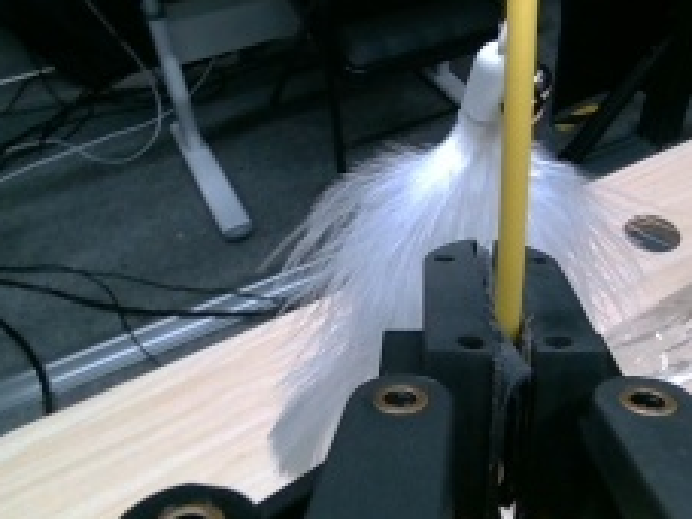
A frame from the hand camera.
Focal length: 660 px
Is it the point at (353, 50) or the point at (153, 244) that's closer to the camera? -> Looks like the point at (353, 50).
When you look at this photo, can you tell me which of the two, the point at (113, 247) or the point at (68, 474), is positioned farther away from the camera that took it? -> The point at (113, 247) is more distant.
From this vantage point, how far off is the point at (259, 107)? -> It's 2.01 meters away.
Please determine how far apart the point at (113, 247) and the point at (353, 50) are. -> The distance is about 0.74 meters.
